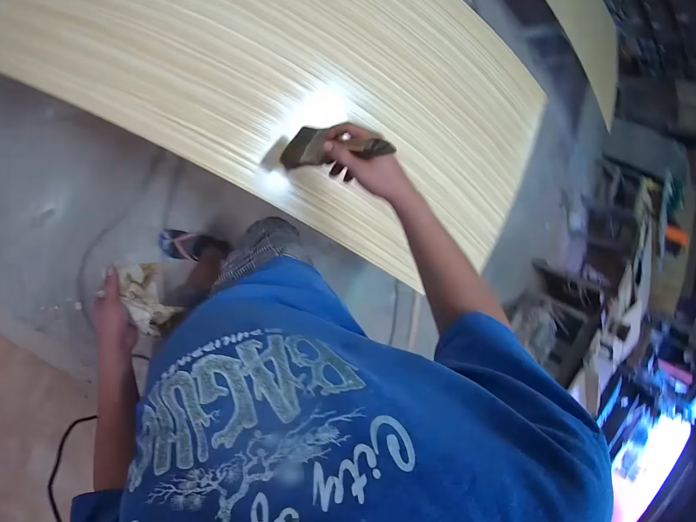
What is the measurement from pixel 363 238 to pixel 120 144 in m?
1.122

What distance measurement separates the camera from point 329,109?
62.3cm

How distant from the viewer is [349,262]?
1535 mm

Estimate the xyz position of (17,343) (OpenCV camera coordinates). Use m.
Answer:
(-1.441, 0.383, 0.883)

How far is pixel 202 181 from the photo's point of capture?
1.195 m

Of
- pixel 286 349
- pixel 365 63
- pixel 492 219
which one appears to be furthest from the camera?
pixel 492 219

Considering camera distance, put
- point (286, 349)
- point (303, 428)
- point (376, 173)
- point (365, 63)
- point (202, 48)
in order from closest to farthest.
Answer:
point (303, 428) < point (286, 349) < point (376, 173) < point (202, 48) < point (365, 63)

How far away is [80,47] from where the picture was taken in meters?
0.396

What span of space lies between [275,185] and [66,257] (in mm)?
1099

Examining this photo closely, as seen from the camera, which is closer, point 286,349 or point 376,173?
point 286,349

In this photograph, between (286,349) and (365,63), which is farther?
(365,63)

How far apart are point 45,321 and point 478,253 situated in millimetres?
1655

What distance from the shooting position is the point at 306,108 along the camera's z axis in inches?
23.83

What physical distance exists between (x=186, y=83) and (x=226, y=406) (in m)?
0.571

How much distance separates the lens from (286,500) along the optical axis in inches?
6.14

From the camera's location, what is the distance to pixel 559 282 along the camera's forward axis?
2.063 meters

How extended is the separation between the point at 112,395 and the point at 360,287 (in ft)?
4.283

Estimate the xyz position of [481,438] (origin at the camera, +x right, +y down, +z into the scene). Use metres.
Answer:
(0.093, 0.112, 0.180)

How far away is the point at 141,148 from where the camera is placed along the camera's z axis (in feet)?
3.659

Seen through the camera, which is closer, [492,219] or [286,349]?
[286,349]

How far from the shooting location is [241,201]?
1.250 m

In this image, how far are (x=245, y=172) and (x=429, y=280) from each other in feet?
1.301

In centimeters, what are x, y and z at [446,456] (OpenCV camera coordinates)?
(6.6, 11.6, 17.1)
